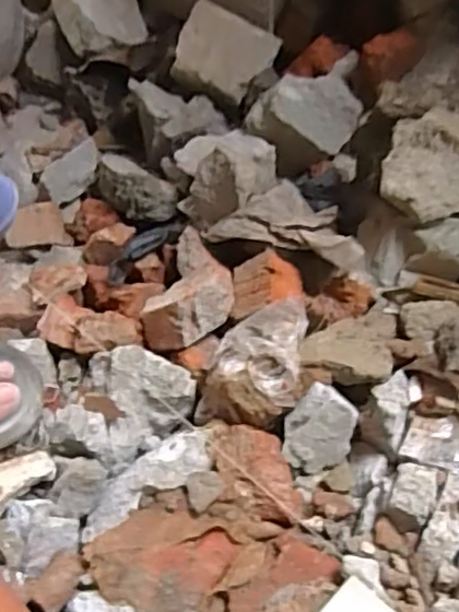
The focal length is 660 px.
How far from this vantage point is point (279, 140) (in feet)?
2.151

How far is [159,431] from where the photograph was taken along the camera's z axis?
0.553 metres

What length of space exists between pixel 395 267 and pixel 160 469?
26.4cm

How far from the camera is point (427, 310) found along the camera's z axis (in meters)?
0.537

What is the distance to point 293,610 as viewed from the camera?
39.9 centimetres

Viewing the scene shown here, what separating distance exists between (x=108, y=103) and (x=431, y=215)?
400 mm

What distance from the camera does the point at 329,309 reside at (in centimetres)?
57.1

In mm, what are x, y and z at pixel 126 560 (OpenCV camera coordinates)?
(-71, 178, 455)

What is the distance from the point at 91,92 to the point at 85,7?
0.091 m

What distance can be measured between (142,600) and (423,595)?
0.188 meters

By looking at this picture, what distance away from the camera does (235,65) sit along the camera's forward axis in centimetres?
69.3

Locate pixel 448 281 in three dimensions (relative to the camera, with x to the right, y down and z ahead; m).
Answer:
(0.188, -0.021, 0.547)

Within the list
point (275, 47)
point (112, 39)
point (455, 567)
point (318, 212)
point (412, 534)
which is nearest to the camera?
point (455, 567)

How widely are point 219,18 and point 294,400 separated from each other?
418 millimetres

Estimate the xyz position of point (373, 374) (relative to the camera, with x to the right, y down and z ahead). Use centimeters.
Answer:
(11.3, 5.4, 50.2)

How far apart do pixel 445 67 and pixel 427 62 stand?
0.025m

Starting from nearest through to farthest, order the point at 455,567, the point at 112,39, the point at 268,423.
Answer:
the point at 455,567
the point at 268,423
the point at 112,39

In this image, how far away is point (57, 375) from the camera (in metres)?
0.599

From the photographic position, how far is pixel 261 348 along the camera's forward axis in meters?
0.502

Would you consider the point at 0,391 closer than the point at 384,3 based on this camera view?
Yes

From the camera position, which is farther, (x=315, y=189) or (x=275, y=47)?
(x=275, y=47)

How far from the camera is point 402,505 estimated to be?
0.441 metres
